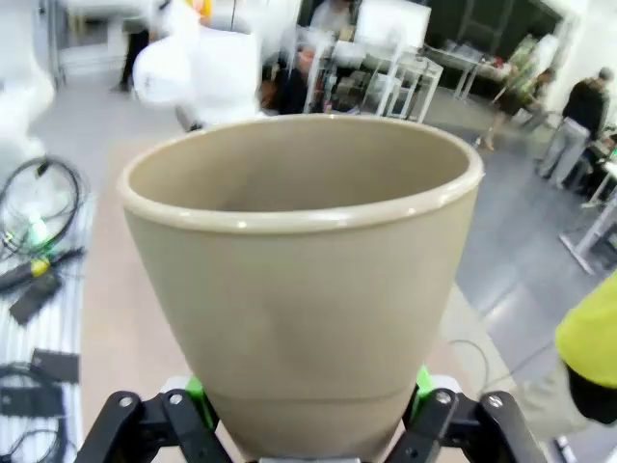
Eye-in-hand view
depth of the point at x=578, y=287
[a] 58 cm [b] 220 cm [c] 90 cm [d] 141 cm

b

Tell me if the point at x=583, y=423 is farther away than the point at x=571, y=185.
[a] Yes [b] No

b

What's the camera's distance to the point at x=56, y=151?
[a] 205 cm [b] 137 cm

a

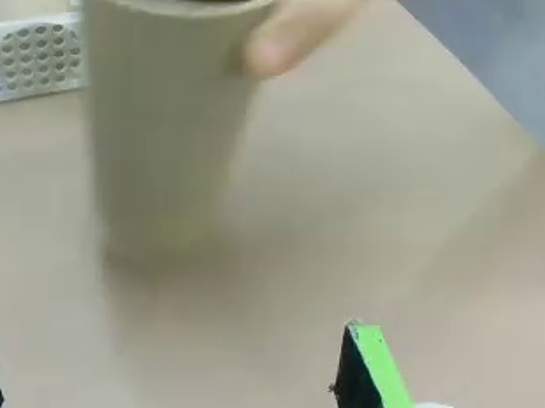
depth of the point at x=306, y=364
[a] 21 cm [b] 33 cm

b

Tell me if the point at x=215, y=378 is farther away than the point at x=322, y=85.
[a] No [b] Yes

a

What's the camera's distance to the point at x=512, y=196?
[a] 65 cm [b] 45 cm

b

